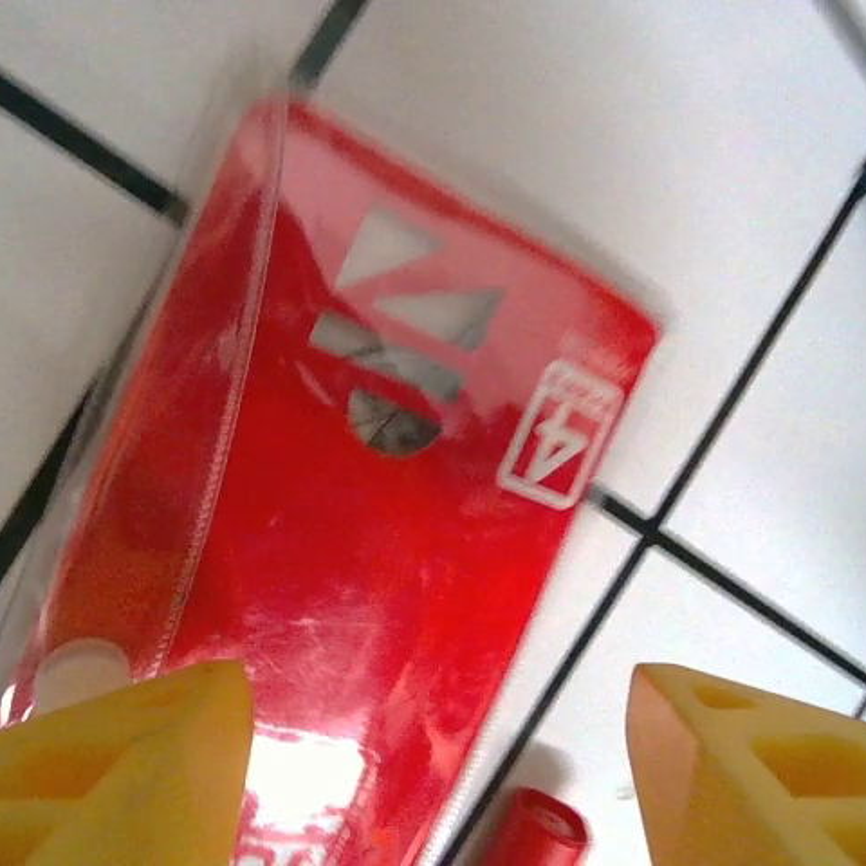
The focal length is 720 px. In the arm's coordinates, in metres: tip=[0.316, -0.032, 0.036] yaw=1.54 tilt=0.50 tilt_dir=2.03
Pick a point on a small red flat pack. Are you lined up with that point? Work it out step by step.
Small red flat pack: pixel (358, 524)
Where the gripper would land: (376, 624)
Gap right in the picture ≈ -0.004 m
Gap up in the picture ≈ 0.017 m
Picture right, in the arm's axes = (cos(yaw), sin(yaw)) = (cos(1.54), sin(1.54)) = (0.031, 1.000)
Picture up, in the arm's axes = (-sin(yaw), cos(yaw)) = (-1.000, 0.031)
Move = gap right · picture right + gap up · picture up = -0.004 · (0.031, 1.000) + 0.017 · (-1.000, 0.031) = (-0.017, -0.003) m
New position = tip + move = (0.316, -0.032) + (-0.017, -0.003) = (0.299, -0.035) m
Length of the move = √((-0.017)² + (-0.003)²) = 0.017 m
Lined up (within 0.02 m)? 0.017 < 0.02, so yes
